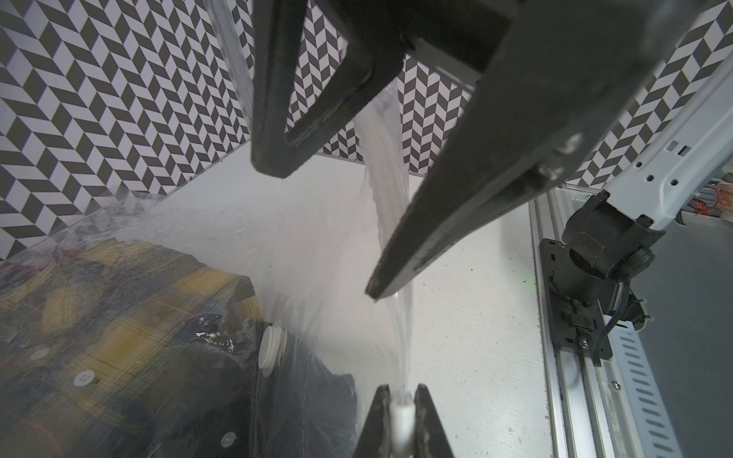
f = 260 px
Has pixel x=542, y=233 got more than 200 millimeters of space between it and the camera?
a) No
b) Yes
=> b) Yes
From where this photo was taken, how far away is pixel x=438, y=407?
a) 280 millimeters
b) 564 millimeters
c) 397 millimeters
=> a) 280 millimeters
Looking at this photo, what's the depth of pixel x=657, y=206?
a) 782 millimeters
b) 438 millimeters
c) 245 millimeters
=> c) 245 millimeters
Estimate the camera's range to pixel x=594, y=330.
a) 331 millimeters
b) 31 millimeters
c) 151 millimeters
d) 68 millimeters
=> a) 331 millimeters
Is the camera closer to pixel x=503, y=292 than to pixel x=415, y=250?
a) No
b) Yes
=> a) No
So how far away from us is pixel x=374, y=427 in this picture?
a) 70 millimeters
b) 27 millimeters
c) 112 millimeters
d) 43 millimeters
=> a) 70 millimeters
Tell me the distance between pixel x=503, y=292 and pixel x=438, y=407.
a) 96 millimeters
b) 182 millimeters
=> b) 182 millimeters
